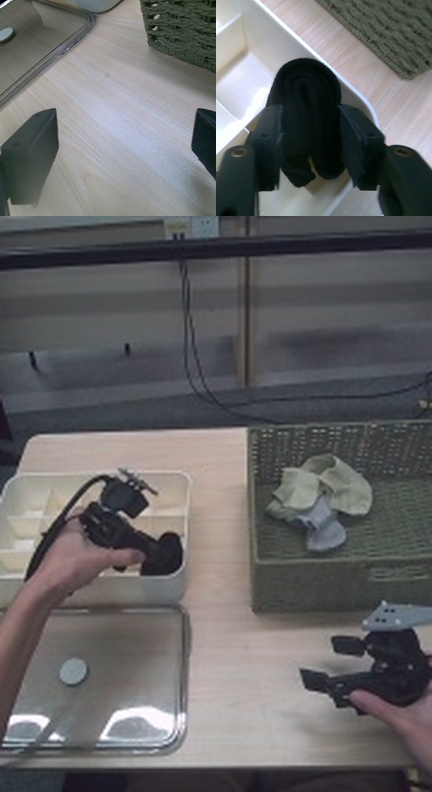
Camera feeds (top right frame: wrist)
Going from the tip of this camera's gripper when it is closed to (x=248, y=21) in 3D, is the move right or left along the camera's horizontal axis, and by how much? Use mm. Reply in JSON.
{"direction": "left", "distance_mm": 47}

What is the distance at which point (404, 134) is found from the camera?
212mm

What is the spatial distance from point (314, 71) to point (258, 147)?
47 mm

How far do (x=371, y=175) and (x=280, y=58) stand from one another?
0.11 metres

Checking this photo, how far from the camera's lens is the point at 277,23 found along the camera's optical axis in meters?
0.11

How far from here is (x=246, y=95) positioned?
17.1 centimetres

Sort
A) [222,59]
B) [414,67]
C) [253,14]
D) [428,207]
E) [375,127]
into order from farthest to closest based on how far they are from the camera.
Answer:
1. [414,67]
2. [222,59]
3. [253,14]
4. [375,127]
5. [428,207]

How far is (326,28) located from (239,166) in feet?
0.62

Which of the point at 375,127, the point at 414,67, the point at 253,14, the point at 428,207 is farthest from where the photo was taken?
the point at 414,67

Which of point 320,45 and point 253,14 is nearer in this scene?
point 253,14

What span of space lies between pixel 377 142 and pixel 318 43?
6.11 inches

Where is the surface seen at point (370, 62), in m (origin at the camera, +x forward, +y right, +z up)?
(0.218, 0.048, 0.048)

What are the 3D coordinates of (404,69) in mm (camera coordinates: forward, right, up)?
(216, 81, 39)

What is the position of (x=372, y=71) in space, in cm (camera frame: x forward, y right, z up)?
(21.7, 5.0, 3.9)

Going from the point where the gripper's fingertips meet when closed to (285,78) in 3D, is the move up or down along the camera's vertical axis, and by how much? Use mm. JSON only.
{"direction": "up", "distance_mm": 21}

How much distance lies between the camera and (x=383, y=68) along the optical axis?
22.1cm

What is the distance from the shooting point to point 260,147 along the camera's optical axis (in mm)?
68

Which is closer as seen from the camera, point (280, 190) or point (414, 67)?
point (280, 190)

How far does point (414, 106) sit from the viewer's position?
0.730ft

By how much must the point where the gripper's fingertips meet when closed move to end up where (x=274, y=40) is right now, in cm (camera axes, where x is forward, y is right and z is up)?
(2.0, -2.6, 5.4)

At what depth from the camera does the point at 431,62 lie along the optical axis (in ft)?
0.62

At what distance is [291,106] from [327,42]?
13.4 cm

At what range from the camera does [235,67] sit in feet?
0.57

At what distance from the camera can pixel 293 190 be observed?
6.52 inches

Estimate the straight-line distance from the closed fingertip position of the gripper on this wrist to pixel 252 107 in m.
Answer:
0.08

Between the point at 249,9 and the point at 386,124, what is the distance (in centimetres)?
16.3

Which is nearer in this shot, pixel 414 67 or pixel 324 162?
pixel 324 162
